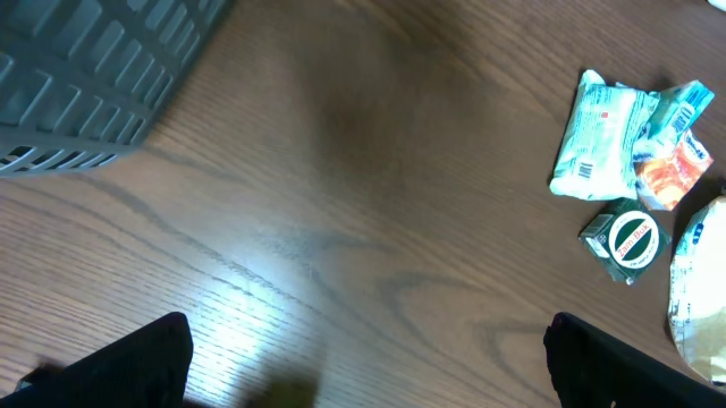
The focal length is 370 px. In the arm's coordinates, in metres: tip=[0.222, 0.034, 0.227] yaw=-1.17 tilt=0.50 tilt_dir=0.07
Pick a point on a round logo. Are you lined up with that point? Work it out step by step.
Round logo: at (633, 231)
Going straight down, the gripper lands at: (318, 245)
Gap right in the picture: about 0.301 m
Gap up in the picture: about 0.014 m
Picture right, in the arm's axes = (cos(yaw), sin(yaw)) = (cos(-1.17), sin(-1.17)) = (0.390, -0.921)
Picture up, in the arm's axes = (-sin(yaw), cos(yaw)) = (0.921, 0.390)
Move = gap right * picture right + gap up * picture up = 0.301 * (0.390, -0.921) + 0.014 * (0.921, 0.390) = (0.130, -0.272) m
New position = tip + move = (0.222, 0.034) + (0.130, -0.272) = (0.352, -0.238) m
Distance to move = sqrt(0.130^2 + (-0.272)^2) = 0.301 m
Lined up (within 0.02 m)? 0.301 >= 0.02, so no
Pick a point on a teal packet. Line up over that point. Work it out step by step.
Teal packet: at (686, 100)
Going straight down, the gripper lands at: (318, 245)
Gap right in the picture: about 0.327 m
Gap up in the picture: about 0.135 m
Picture right, in the arm's axes = (cos(yaw), sin(yaw)) = (cos(-1.17), sin(-1.17)) = (0.390, -0.921)
Picture up, in the arm's axes = (-sin(yaw), cos(yaw)) = (0.921, 0.390)
Move = gap right * picture right + gap up * picture up = 0.327 * (0.390, -0.921) + 0.135 * (0.921, 0.390) = (0.252, -0.249) m
New position = tip + move = (0.222, 0.034) + (0.252, -0.249) = (0.474, -0.215) m
Distance to move = sqrt(0.252^2 + (-0.249)^2) = 0.354 m
Lined up before the move (within 0.02 m)? 0.354 >= 0.02, so no
